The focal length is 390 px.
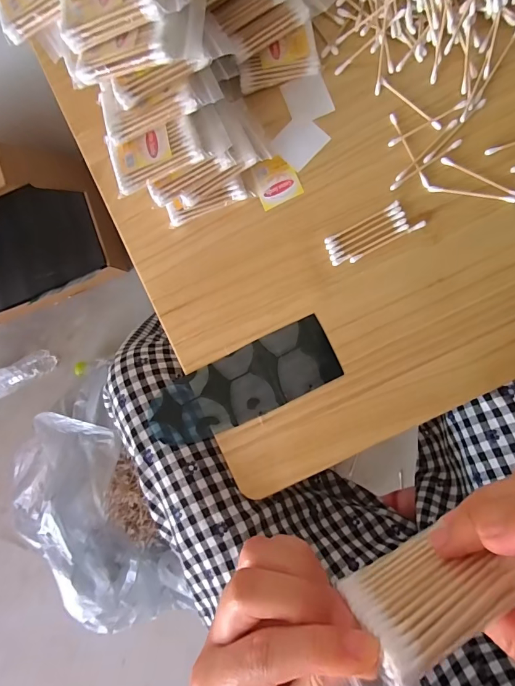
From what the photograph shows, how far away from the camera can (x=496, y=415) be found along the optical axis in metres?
0.33

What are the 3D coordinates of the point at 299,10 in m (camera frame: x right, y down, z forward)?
(0.035, -0.275, 0.307)

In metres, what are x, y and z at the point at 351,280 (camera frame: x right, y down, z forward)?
(0.083, -0.056, 0.335)

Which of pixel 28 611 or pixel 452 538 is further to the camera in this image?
pixel 28 611

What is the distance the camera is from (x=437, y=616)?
0.487ft

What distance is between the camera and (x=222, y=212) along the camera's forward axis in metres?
0.35

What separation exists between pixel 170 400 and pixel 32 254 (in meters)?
0.69

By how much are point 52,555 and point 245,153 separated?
0.75m

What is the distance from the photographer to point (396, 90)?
32.7cm

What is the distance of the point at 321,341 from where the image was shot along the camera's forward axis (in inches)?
13.42

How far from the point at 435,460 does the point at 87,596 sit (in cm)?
66.4

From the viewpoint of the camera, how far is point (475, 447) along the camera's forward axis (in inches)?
13.35

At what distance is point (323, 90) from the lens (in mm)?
338

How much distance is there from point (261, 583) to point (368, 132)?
0.34 metres

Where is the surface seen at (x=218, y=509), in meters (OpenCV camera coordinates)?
(-0.032, 0.141, 0.342)

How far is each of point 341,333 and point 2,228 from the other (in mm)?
835

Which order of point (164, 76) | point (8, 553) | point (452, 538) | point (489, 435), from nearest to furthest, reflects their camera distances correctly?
point (452, 538) → point (164, 76) → point (489, 435) → point (8, 553)

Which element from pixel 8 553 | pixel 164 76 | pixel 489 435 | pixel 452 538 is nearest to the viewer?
pixel 452 538

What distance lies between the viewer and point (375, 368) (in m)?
0.33

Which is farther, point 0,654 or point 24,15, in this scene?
point 0,654

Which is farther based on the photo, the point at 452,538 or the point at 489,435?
the point at 489,435

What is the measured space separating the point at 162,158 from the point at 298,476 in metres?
0.28

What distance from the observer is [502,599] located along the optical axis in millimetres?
146
